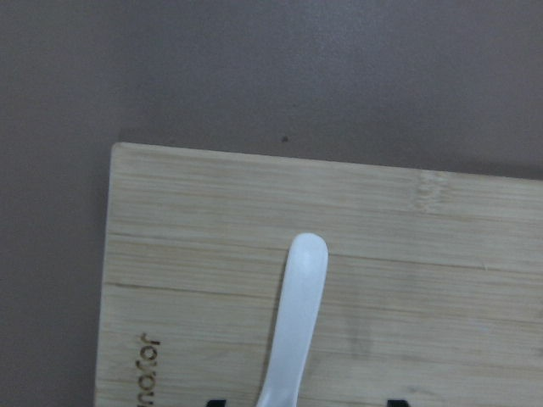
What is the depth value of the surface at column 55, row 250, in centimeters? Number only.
19.0
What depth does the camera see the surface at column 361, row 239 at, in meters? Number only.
0.177
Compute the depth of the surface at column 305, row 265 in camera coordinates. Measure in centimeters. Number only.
16.5
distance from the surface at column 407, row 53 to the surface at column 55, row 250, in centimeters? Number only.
19.5
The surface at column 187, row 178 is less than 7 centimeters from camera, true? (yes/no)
No.
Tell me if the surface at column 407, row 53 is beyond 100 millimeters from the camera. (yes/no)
Yes.
